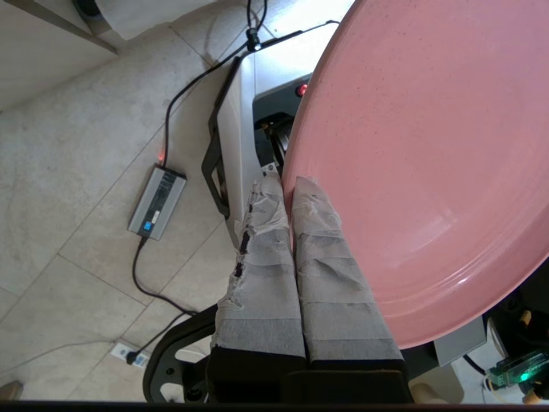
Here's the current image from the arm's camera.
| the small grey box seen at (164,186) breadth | 3.8 inches |
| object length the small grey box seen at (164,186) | 8.5 inches |
